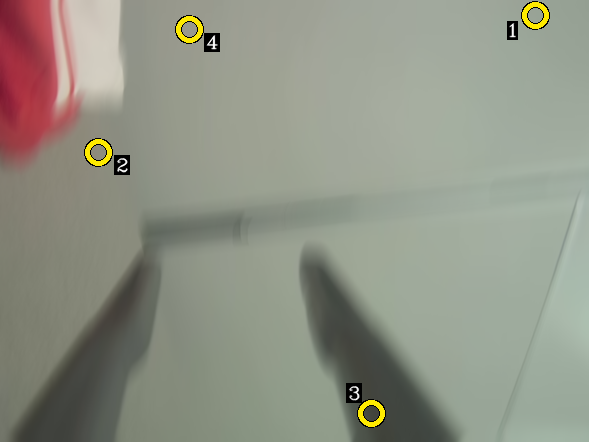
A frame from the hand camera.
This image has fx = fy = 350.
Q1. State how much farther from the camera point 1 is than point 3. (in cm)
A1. 59.0 centimetres

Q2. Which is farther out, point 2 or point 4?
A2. point 4

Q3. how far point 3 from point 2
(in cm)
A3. 32.4 centimetres

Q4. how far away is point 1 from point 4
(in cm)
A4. 58.7 centimetres

